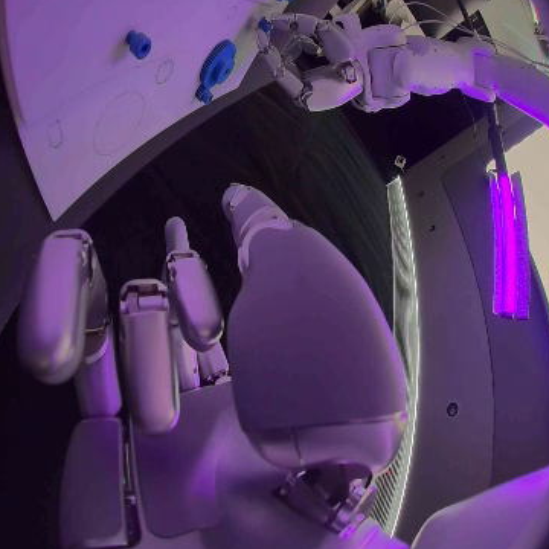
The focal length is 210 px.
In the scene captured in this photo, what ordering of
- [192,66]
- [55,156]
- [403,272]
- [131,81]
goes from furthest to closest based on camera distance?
[403,272] > [192,66] > [131,81] > [55,156]

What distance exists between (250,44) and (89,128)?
0.928 ft

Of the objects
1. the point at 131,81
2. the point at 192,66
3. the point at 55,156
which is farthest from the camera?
the point at 192,66

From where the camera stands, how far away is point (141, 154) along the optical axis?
0.807 ft

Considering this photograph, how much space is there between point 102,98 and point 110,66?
25mm

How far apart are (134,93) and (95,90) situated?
51 mm

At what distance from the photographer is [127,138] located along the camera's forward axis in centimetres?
16.9

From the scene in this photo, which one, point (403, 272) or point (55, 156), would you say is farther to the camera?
point (403, 272)

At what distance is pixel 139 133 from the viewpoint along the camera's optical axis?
0.18m

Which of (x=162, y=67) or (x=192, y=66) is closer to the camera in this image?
(x=162, y=67)

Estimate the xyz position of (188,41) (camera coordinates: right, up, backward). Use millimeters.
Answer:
(-75, 186, -140)

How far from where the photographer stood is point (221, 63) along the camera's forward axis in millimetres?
205

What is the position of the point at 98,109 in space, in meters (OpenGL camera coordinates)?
(-0.137, 0.109, -0.103)

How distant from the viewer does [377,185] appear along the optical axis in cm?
264.4

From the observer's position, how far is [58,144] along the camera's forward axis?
0.08 meters

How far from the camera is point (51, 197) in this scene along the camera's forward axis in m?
0.10

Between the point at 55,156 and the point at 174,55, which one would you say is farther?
the point at 174,55

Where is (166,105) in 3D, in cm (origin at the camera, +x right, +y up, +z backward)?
(-12.5, 16.8, -19.5)

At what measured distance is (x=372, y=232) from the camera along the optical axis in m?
2.04

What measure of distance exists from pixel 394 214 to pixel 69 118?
3257mm

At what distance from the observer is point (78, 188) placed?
0.14 metres

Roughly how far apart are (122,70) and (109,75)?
0.01m

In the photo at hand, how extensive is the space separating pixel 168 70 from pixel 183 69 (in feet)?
0.09
